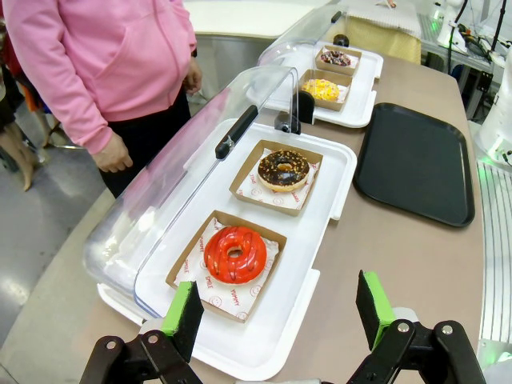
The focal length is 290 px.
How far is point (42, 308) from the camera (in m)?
1.289
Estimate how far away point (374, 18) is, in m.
1.448
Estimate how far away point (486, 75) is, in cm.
138.5
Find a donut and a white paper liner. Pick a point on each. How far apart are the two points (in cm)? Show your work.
Donut: at (232, 267), depth ≈ 40.0 cm
White paper liner: at (235, 299), depth ≈ 40.3 cm
Gap across the image ≈ 4.9 cm
Depth gap = 40.3 - 40.0 = 0.3 cm
Distance = √(gap across the image² + depth gap²) = √(4.9² + 0.3²) = 4.9 cm
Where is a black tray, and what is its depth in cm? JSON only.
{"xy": [413, 164], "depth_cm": 56.2}
